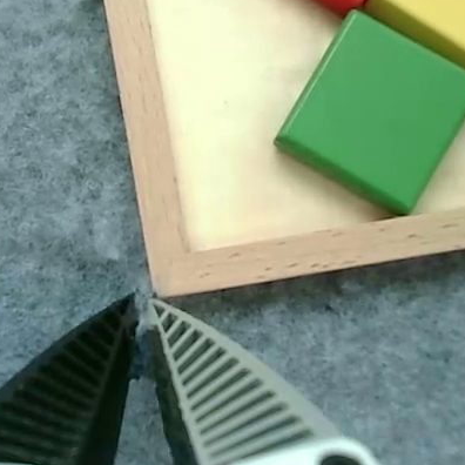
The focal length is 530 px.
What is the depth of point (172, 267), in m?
0.123
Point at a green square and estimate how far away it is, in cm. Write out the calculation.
Position in the image: (377, 116)
Edges: (340, 181), (418, 44)
Apparent size = √((418 − 340)² + (181 − 44)²) = 158 px
Actual size ≈ 3.5 cm
Distance = focal length × actual size ÷ apparent size = 530 × 3.5 ÷ 158 = 11.7 cm
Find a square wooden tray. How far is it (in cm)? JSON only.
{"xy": [217, 44], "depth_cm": 13.1}
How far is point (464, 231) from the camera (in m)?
0.118
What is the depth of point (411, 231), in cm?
11.9
